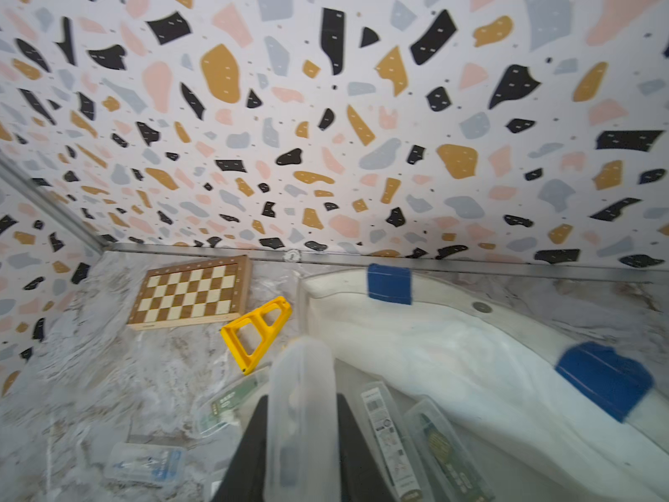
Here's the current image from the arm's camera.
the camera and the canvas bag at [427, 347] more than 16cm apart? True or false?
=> True.
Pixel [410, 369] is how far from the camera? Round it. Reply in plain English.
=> From the viewpoint of this photo, pixel [410, 369] is 36cm away.
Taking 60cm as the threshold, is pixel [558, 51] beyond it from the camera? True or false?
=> False.
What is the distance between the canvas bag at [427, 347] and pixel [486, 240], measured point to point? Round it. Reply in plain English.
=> From the canvas bag at [427, 347] to pixel [486, 240] it is 25cm.
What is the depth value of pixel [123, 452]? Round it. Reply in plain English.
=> Looking through the camera, pixel [123, 452] is about 39cm away.
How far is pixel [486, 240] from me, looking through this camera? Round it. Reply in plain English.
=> From where the picture was taken, pixel [486, 240] is about 49cm away.
